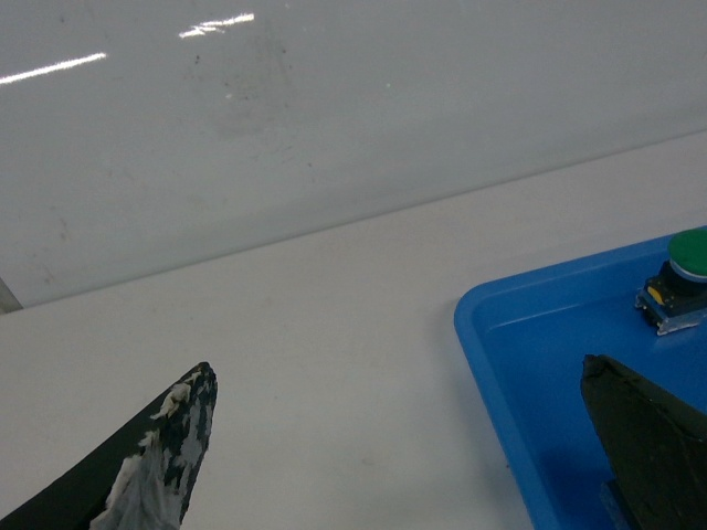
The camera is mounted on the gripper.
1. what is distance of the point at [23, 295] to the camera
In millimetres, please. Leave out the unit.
491
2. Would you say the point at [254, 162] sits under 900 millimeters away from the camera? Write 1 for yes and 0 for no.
1
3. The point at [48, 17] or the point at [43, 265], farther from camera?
point at [43, 265]
